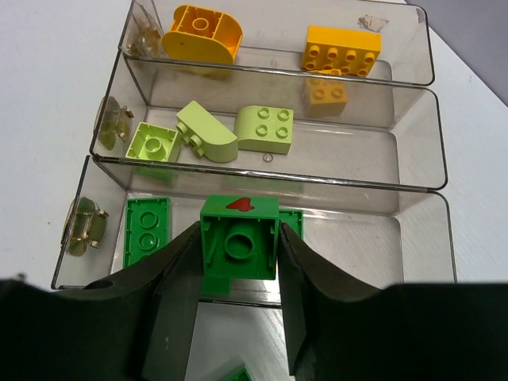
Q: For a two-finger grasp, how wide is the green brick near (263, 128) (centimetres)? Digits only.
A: 4.7
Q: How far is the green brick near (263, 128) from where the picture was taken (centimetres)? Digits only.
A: 24.9
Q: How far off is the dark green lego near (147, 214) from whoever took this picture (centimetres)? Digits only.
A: 23.3
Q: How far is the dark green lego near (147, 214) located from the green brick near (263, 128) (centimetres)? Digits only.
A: 11.2
